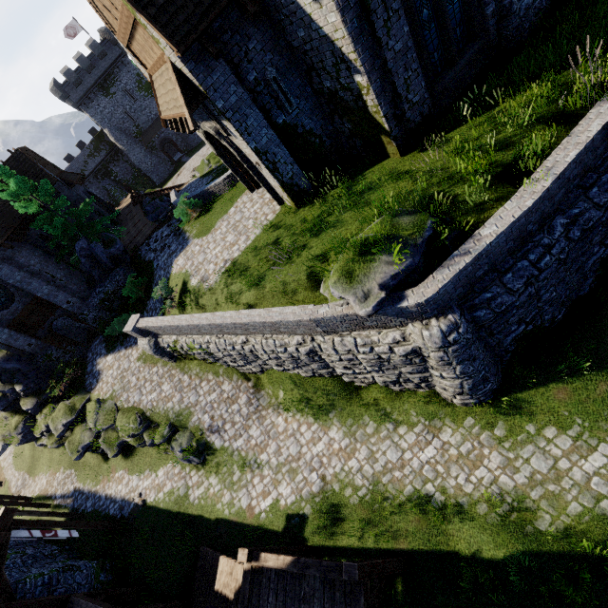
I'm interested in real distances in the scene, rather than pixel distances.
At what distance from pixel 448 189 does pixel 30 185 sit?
2420 centimetres

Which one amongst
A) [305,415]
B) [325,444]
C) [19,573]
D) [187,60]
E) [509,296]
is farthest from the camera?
[19,573]

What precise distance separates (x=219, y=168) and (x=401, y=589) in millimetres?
30551

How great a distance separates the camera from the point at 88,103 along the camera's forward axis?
1720 inches

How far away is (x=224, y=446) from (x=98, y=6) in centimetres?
1704

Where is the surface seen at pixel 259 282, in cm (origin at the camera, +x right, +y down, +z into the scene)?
(-163, -79, 1124)

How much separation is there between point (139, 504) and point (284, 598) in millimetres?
11636

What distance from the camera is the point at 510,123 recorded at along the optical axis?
27.1ft

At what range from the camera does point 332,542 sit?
9.52m

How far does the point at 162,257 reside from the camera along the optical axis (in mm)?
19141

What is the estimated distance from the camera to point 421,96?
9.19 metres

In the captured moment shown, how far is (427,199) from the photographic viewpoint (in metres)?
7.96

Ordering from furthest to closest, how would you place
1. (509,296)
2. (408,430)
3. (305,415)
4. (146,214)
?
(146,214) → (305,415) → (408,430) → (509,296)

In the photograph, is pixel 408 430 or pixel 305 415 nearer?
pixel 408 430

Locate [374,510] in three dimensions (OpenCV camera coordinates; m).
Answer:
(2.20, 6.44, 9.47)

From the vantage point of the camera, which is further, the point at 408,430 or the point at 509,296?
the point at 408,430

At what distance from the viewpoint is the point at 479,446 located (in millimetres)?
8914

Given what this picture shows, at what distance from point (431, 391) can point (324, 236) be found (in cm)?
622

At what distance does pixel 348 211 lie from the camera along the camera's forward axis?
10320 mm

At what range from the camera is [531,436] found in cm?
837

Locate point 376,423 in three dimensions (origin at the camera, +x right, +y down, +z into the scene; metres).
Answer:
(2.55, 4.19, 10.68)

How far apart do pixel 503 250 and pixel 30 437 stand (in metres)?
28.8

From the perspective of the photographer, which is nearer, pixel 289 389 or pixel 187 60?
pixel 187 60
